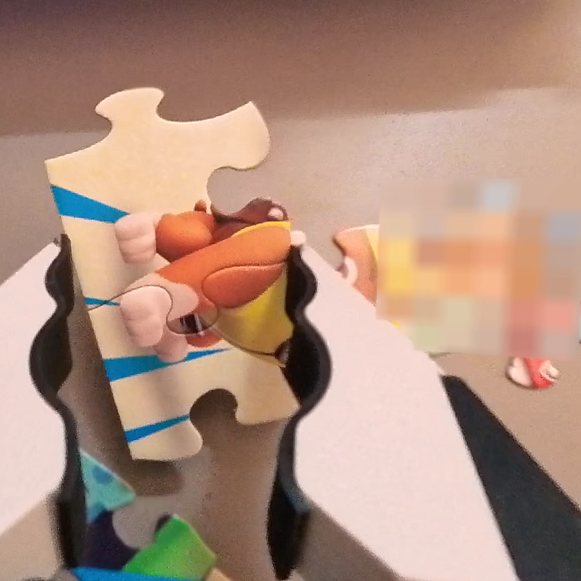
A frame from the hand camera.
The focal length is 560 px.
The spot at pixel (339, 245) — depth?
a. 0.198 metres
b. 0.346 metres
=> a
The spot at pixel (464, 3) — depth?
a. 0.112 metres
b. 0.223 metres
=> b
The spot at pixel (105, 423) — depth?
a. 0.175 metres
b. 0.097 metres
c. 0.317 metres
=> a
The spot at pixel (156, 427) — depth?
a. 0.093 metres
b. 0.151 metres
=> b
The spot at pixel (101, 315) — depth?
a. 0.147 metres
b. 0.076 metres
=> a
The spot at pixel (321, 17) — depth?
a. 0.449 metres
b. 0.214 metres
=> b
